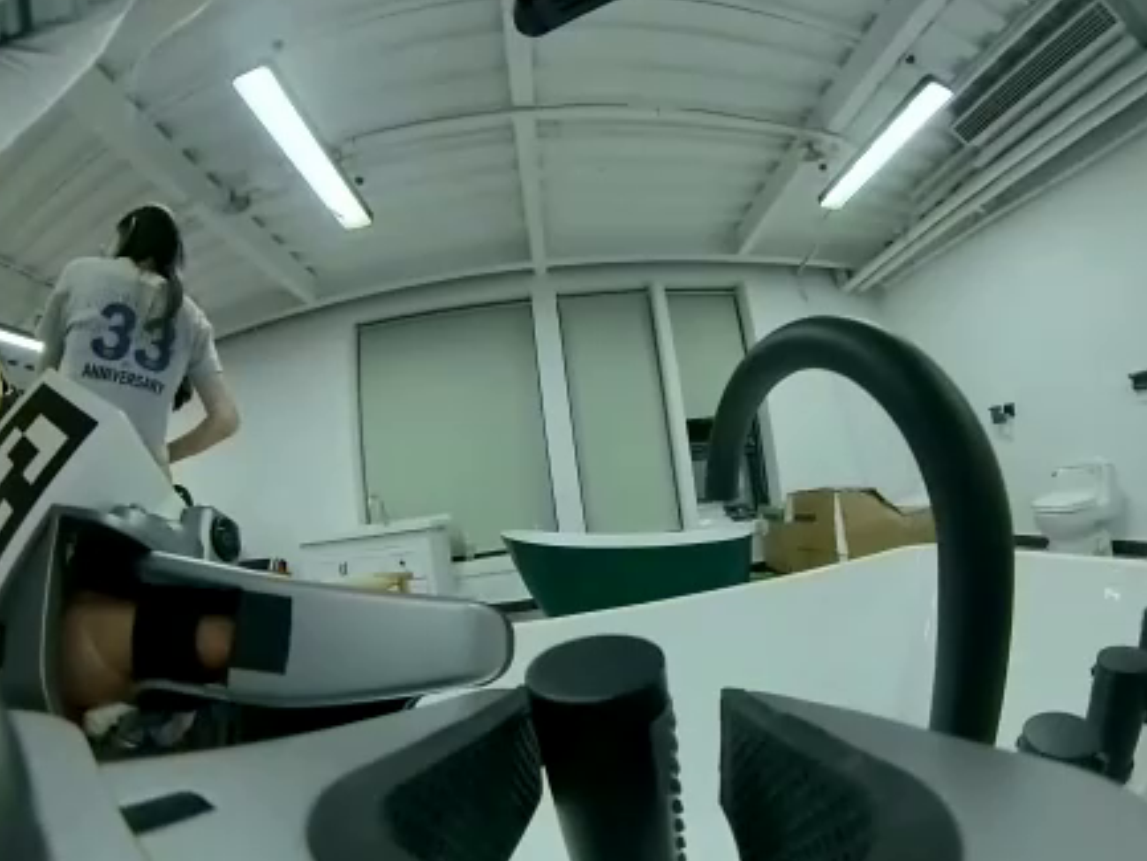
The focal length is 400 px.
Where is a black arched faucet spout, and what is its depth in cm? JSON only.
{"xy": [976, 512], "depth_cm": 9.6}
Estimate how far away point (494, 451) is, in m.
3.163
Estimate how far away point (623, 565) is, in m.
1.663
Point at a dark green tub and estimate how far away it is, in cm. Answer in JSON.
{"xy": [618, 560], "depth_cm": 165.7}
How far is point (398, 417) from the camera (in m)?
3.051
